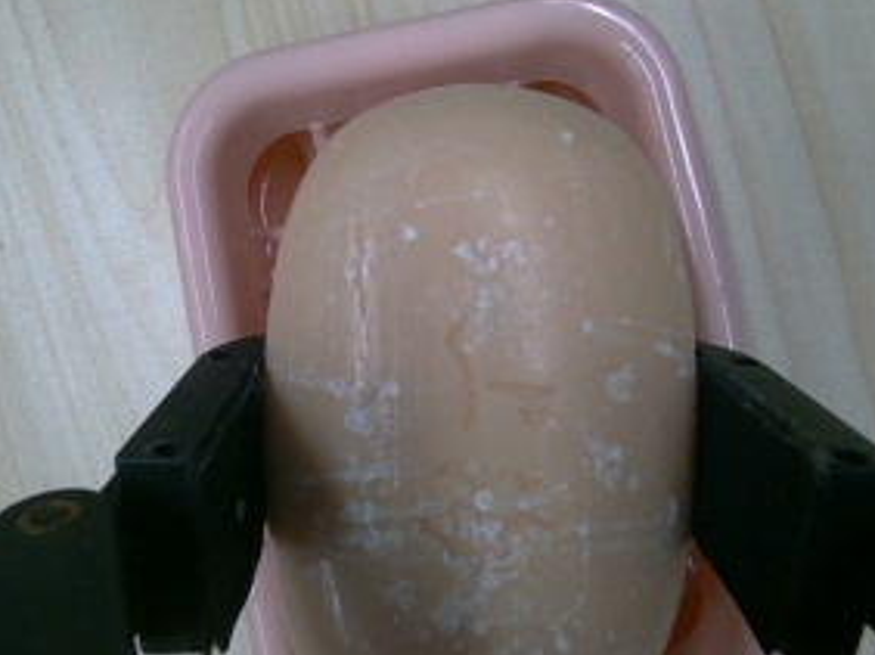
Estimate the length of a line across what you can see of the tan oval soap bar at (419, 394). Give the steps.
Physical span ≈ 5.1 cm
Edges: (268, 394), (693, 394)
Span in the image = 693 - 268 = 425 px
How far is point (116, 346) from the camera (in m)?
0.142
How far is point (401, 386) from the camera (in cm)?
7.4
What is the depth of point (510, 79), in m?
0.111
